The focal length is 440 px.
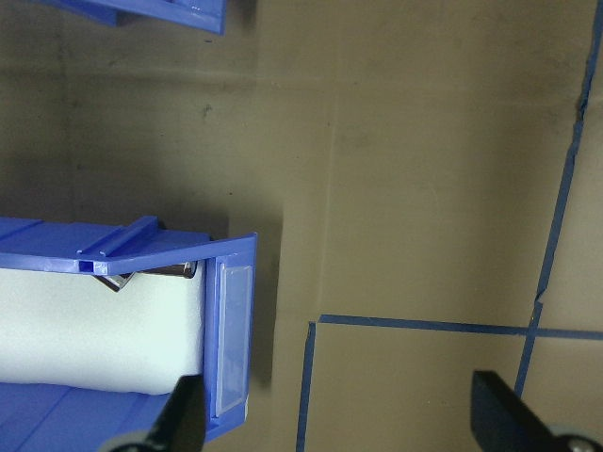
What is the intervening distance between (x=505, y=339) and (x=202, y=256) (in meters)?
0.33

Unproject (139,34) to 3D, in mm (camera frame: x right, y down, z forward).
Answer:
(-148, -171, 388)

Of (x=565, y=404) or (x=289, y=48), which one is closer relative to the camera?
(x=289, y=48)

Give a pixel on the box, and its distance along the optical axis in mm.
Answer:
(236, 311), 387 mm

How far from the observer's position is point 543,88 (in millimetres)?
397

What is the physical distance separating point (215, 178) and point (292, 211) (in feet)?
0.27

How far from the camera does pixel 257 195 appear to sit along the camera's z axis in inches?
16.74

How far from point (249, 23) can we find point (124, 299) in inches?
10.79

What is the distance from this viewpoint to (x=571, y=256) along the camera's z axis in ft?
1.44

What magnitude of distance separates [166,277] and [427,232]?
25.4cm

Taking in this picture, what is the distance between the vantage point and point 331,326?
0.46m

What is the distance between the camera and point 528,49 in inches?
15.29

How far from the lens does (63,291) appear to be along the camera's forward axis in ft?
1.30

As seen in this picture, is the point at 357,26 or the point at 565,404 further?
the point at 565,404

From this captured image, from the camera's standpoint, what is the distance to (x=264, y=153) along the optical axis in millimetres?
415

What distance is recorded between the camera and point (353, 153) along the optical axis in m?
0.41

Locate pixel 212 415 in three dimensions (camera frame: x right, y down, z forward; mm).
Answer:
(-83, 170, 389)
